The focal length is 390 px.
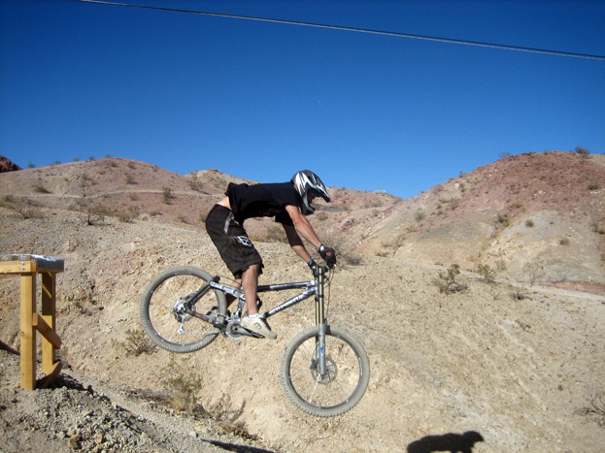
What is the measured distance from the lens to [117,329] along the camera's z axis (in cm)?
945

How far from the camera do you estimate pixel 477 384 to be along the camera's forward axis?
816cm

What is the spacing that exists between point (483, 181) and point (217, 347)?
1118 inches

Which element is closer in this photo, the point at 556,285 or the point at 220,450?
the point at 220,450

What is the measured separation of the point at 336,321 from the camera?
877 centimetres

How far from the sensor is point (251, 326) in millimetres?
4117

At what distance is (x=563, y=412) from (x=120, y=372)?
30.9 ft

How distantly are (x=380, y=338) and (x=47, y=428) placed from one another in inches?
244

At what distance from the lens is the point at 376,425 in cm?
702

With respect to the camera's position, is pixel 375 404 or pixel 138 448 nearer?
pixel 138 448

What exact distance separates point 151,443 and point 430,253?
20694 millimetres

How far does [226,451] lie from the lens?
5.51 meters

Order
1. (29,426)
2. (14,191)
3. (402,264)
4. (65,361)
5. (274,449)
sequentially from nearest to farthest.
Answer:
(29,426) → (274,449) → (65,361) → (402,264) → (14,191)

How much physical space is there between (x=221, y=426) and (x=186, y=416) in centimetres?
64

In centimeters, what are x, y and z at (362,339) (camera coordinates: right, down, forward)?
(127, 240, 824)

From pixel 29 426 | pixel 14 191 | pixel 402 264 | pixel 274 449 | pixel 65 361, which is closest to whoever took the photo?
pixel 29 426

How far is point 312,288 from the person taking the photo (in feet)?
14.2

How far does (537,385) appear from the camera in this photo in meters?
8.63

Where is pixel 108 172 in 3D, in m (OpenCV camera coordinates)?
(-20.25, -5.67, 40.66)

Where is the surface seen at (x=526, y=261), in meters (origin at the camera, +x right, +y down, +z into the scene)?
(11.73, 1.83, 20.39)

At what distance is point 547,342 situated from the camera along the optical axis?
995cm

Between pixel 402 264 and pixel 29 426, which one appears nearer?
pixel 29 426

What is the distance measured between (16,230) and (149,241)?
14.5ft
